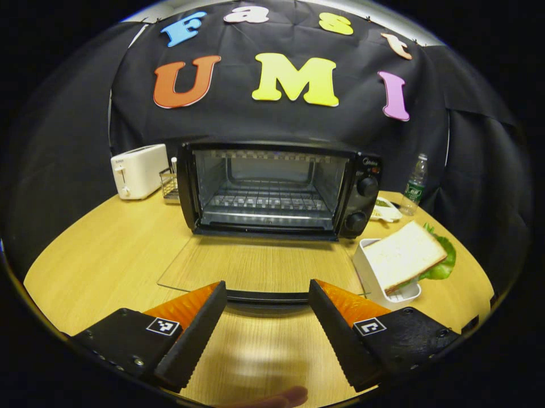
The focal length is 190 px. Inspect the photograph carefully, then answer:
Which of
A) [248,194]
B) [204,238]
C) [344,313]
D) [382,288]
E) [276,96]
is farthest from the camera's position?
[276,96]

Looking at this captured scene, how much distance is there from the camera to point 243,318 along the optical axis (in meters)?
0.179

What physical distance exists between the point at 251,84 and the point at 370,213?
0.636 meters

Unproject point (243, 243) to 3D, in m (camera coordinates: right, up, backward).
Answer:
(-0.053, -0.082, -0.319)

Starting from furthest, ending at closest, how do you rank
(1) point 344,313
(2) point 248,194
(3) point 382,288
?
(2) point 248,194
(3) point 382,288
(1) point 344,313

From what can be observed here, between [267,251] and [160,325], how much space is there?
25.0 centimetres

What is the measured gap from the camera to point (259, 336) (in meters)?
0.155

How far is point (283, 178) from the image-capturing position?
1.623 ft

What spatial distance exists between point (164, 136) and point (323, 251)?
2.405 ft

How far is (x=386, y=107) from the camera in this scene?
1.803 ft

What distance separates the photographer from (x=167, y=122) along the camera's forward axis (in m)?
0.577

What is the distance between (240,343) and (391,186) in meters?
0.866

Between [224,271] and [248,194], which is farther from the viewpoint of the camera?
[248,194]

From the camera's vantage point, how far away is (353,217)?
29.2 centimetres

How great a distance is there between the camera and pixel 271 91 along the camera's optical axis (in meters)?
0.551

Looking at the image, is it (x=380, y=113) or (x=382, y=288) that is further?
(x=380, y=113)

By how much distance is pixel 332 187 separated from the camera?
328 mm

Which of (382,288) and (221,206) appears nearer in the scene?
(382,288)

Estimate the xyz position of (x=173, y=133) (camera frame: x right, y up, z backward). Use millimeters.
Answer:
(-394, 324, -597)

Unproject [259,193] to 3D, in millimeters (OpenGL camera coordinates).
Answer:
(-32, 29, -435)

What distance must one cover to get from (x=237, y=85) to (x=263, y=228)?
0.614m

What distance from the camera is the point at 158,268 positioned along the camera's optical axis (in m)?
0.237

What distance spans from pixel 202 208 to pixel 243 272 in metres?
0.153
